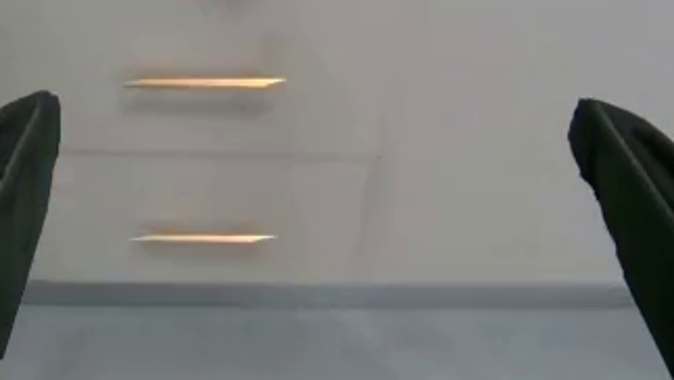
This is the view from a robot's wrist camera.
Checking: how far is the point at (x=297, y=122) from my camera right now? Measure in centimetres. Leave out the unit.
77.3
Checking: how far is the point at (x=297, y=107) from my camera right now? Measure in centimetres. Leave out the unit.
75.9
Checking: how far is the point at (x=109, y=74) from my camera right now? Measure in centimetres. Leave out the unit.
69.4
Checking: how far is the point at (x=362, y=84) from my camera right now? Measure in centimetres. Leave out the unit.
75.0
Checking: how far is the point at (x=253, y=132) from my camera right now? Measure in centimetres. Leave out the unit.
77.4
